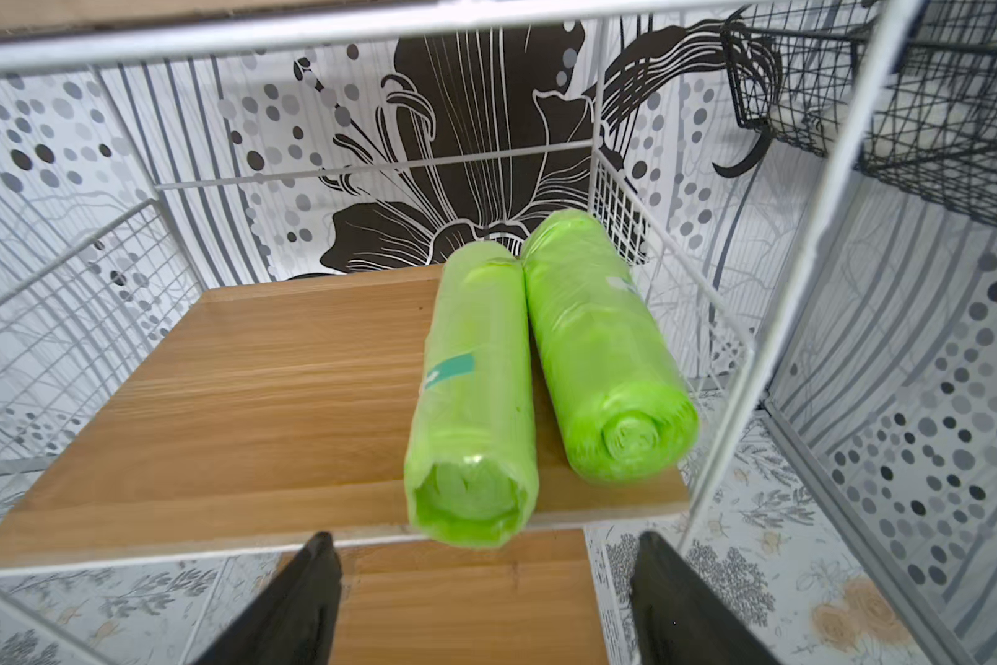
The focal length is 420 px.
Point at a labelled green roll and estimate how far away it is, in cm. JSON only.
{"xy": [625, 411], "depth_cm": 14.2}
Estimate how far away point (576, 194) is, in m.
0.417
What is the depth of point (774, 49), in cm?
35.1
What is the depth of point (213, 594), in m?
0.391
